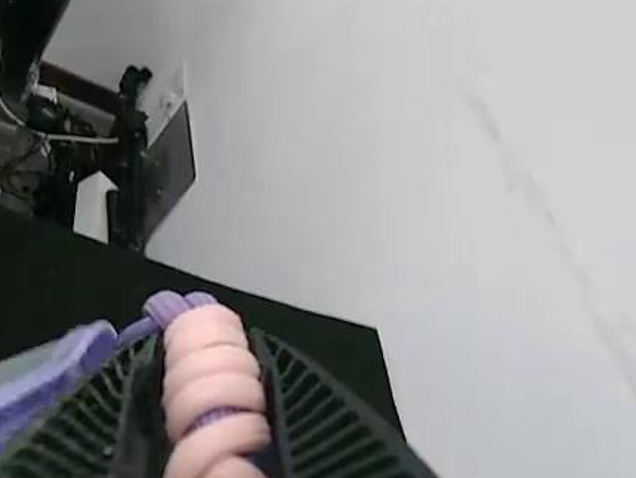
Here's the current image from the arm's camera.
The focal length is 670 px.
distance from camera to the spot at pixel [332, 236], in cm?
The spot at pixel [332, 236] sits about 79.6 centimetres away.

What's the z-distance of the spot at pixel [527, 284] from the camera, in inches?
I'd say 22.8 inches.

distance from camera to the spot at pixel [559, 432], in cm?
Looks like 53.2 centimetres.

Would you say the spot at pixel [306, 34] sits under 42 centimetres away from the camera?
No

